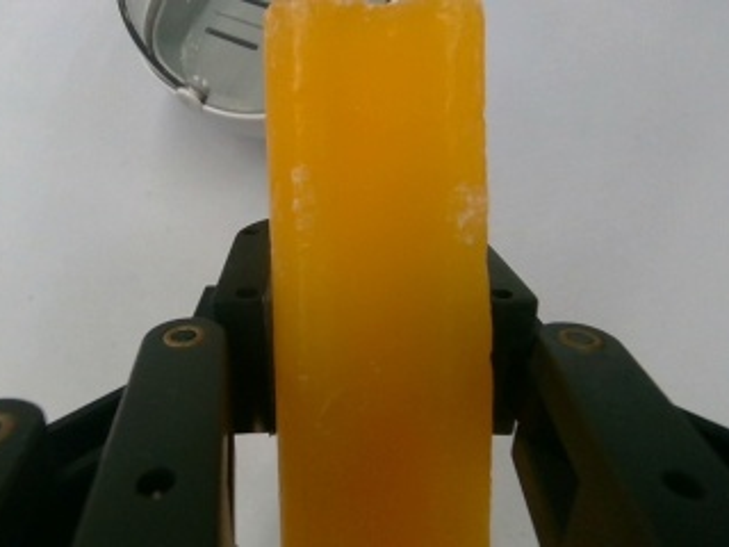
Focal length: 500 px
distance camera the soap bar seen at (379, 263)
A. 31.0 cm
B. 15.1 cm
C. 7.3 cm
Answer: C
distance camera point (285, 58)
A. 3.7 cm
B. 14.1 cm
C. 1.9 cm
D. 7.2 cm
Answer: D
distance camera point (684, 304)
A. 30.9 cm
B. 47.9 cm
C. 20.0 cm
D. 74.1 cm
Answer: C
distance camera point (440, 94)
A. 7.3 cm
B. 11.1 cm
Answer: A
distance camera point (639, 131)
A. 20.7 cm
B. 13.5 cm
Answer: A
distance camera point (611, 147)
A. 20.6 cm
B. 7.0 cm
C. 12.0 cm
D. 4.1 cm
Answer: A
